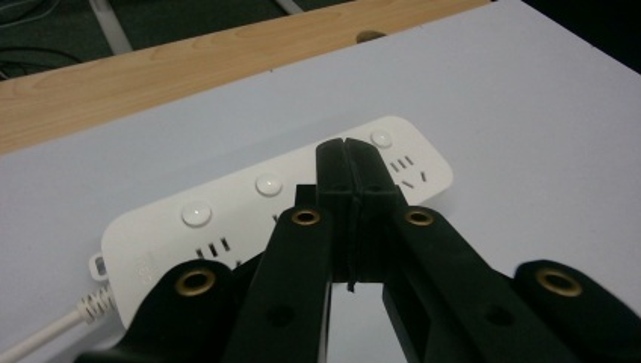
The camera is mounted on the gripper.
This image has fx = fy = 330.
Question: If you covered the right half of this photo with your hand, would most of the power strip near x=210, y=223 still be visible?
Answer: yes

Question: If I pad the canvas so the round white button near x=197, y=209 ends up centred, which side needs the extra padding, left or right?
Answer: left

